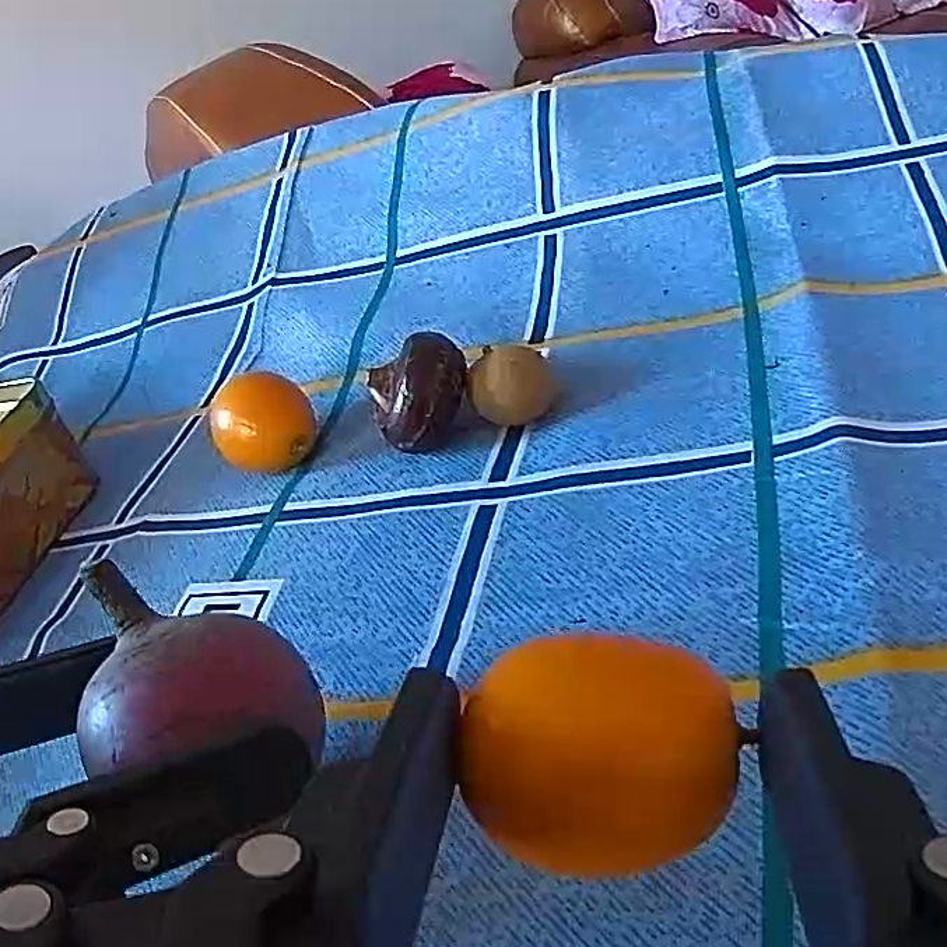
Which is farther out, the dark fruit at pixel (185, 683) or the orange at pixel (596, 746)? Comparing the orange at pixel (596, 746) and the dark fruit at pixel (185, 683), the more distant object is the dark fruit.
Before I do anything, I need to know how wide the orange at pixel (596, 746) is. A gripper closing on the orange at pixel (596, 746) needs an opening of about 3.7 cm.
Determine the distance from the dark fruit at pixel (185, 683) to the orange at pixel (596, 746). The dark fruit at pixel (185, 683) and the orange at pixel (596, 746) are 8.5 cm apart.
